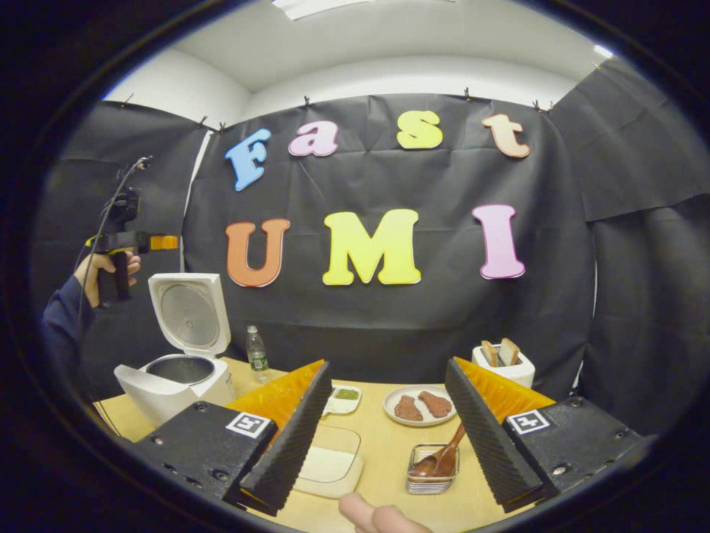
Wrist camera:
Taking depth into account, the surface at x=551, y=223 and the surface at x=393, y=101 are 964 mm apart.
Given the surface at x=208, y=280 and the surface at x=295, y=189, the farther one from the lens is the surface at x=295, y=189.
The camera depth at the surface at x=393, y=101 is 887 mm.
